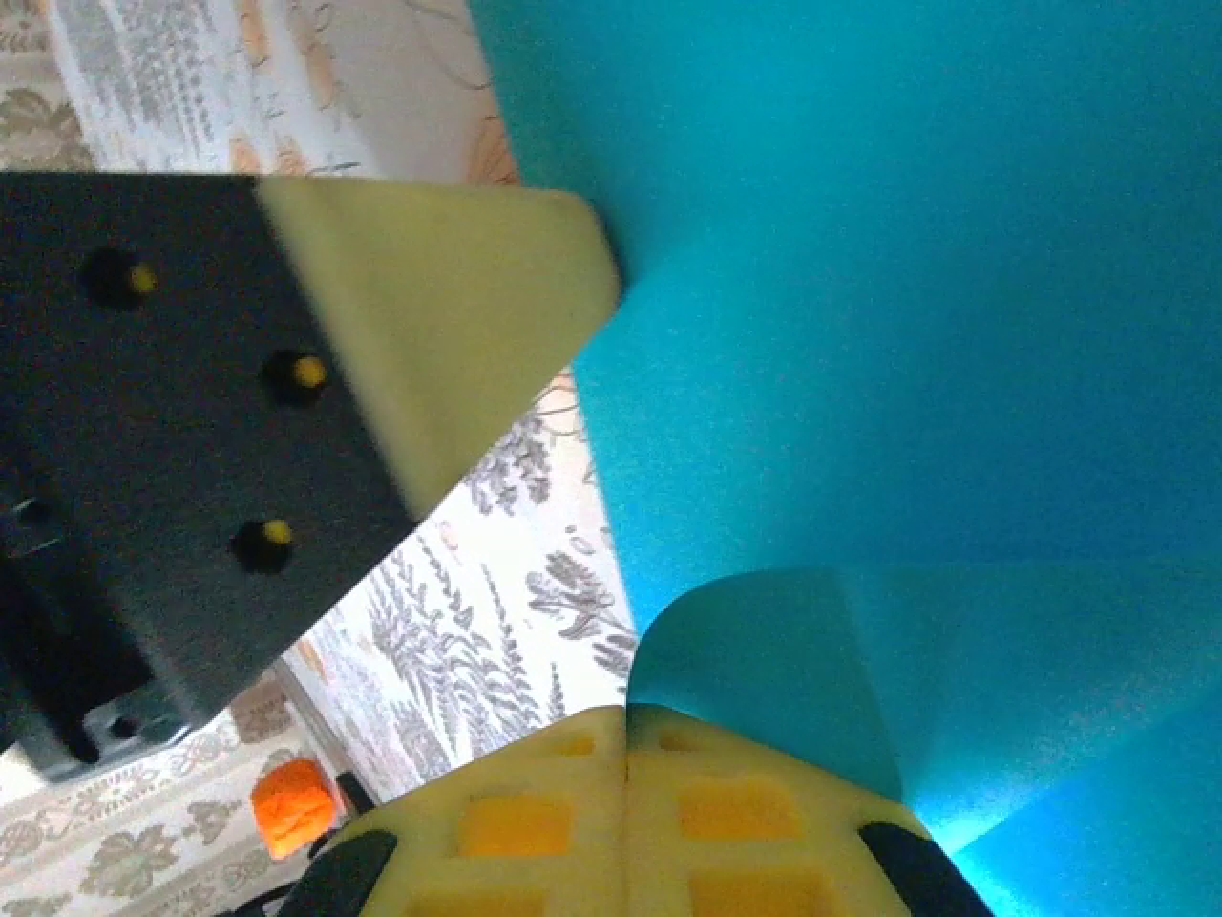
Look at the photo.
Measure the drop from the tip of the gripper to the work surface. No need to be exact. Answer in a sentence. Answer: I'd estimate 0.02 meters.
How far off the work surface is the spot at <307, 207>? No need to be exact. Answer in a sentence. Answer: Its height is 0.04 meters.
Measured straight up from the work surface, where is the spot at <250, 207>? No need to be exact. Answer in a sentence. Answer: Its height is 0.04 meters.
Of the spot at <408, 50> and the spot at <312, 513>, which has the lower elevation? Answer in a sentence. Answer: The spot at <408, 50> is lower.
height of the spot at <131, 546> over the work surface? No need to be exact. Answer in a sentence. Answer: It's 0.06 meters up.
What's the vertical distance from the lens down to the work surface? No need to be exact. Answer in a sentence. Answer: It's 0.06 meters up.
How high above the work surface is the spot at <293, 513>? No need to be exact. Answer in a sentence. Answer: Its height is 0.05 meters.
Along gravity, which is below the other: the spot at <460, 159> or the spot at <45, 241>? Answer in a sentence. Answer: The spot at <460, 159> is lower.
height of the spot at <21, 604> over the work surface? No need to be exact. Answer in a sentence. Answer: It's 0.07 meters up.
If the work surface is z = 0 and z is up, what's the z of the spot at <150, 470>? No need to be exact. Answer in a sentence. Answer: It's 0.06 meters up.
